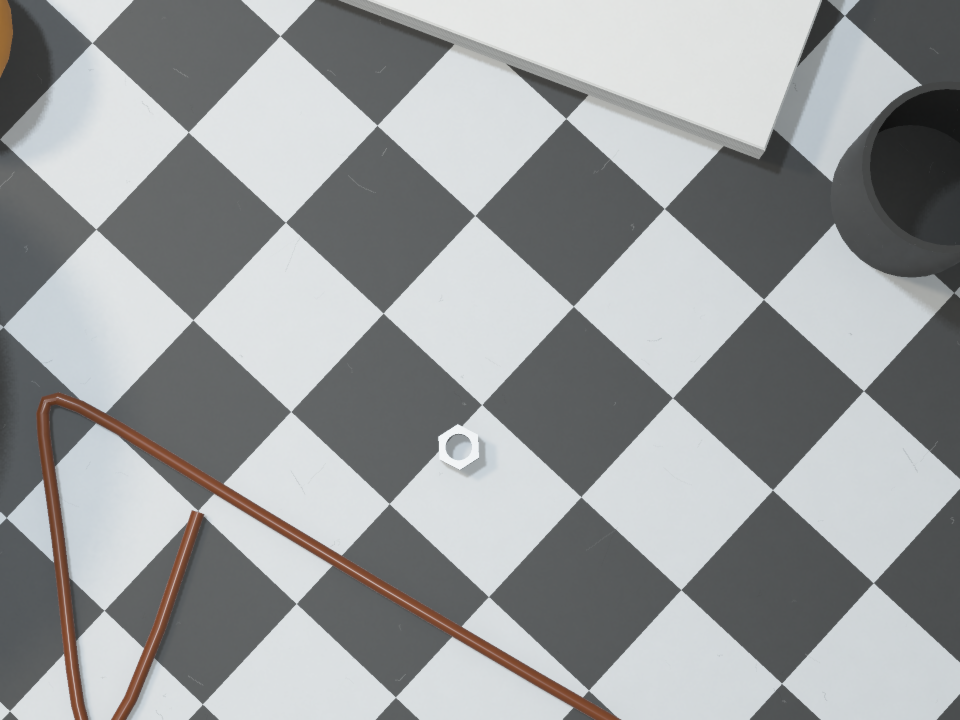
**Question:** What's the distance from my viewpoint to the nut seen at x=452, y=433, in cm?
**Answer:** Roughly 86.8 cm.

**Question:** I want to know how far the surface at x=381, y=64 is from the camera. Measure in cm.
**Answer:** Roughly 88.9 cm.

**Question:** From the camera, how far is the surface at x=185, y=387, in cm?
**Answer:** Roughly 87.9 cm.

